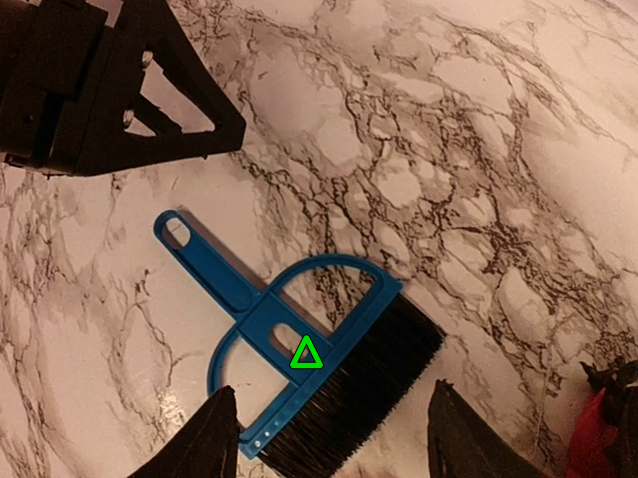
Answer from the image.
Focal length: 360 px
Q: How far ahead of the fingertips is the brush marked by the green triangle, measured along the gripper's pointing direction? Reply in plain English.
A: For the fingertips to be even with the brush marked by the green triangle, the arm must advance 58 mm.
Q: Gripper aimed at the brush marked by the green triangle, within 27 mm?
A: No
